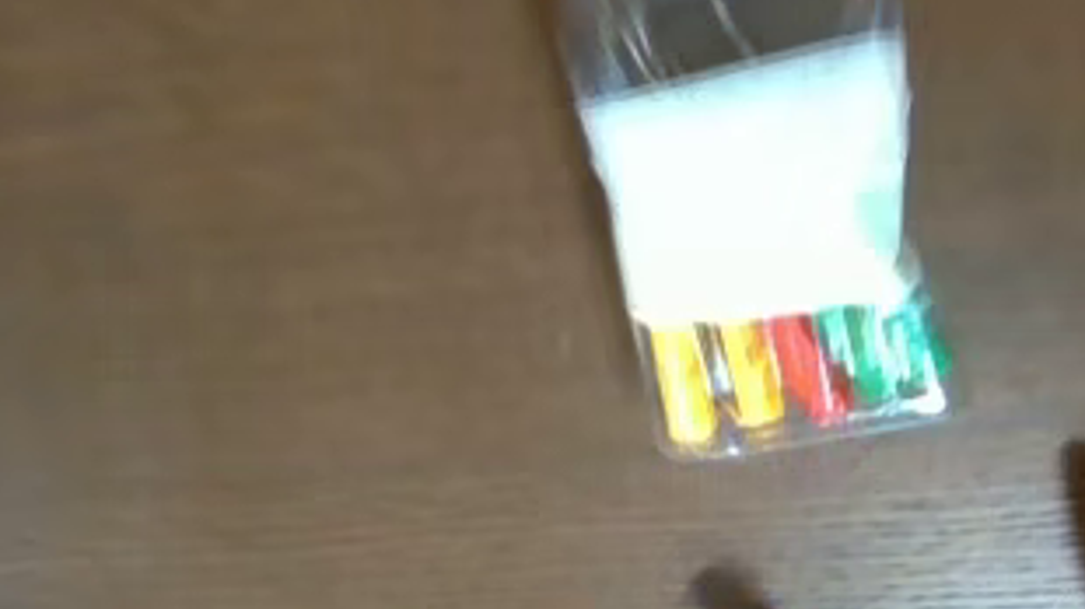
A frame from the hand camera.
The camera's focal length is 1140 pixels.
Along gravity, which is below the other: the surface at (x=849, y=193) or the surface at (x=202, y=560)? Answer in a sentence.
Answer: It's the surface at (x=202, y=560).
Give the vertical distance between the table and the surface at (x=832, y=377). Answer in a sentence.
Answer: Its height is 25mm.
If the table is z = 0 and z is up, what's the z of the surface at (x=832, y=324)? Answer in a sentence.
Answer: It's 31mm up.
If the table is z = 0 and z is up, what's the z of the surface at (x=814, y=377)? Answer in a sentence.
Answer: It's 24mm up.
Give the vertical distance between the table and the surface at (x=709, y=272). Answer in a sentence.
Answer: Its height is 34mm.
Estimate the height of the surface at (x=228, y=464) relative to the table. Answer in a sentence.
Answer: It's 0mm up.
